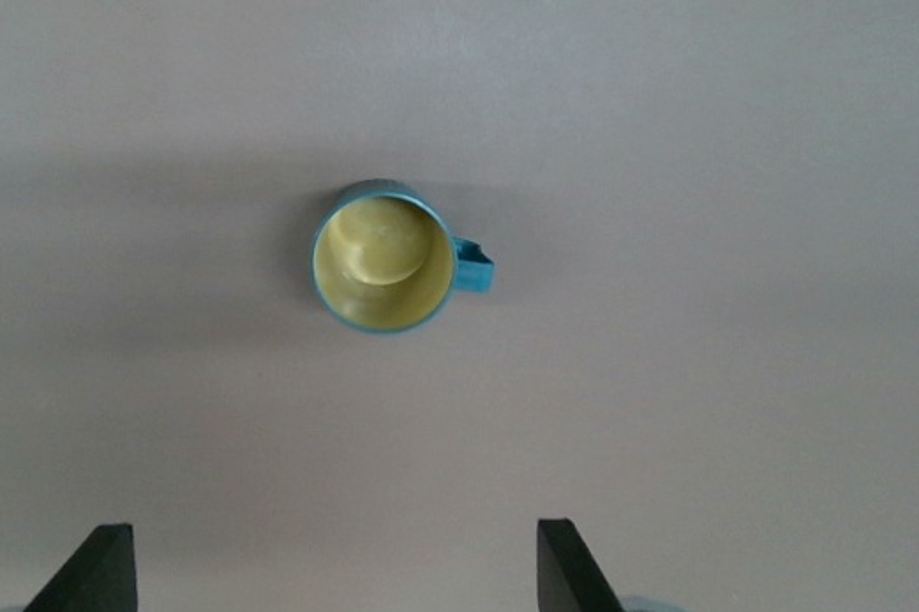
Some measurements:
| end effector lateral offset to the cup (centimeters; use signs: + is right) | 2.0 |
| the cup above/below tool axis (wrist cam) (centimeters; count up as positive) | 3.8 |
| the cup range from camera (centimeters) | 47.4 |
